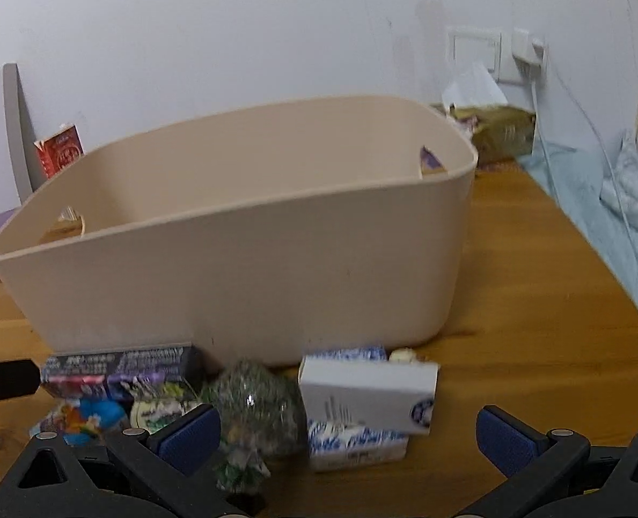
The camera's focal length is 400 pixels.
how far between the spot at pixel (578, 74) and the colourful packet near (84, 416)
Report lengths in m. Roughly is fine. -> I'd say 0.79 m.
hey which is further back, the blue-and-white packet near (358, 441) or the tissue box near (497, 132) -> The tissue box.
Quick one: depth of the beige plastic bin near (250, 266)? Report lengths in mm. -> The depth is 178 mm.
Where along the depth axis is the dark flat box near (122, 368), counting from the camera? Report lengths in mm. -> Roughly 193 mm.
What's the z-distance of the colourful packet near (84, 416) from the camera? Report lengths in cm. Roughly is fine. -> The camera is 19 cm from the colourful packet near (84, 416).
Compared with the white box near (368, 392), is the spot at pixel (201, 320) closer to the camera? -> No.
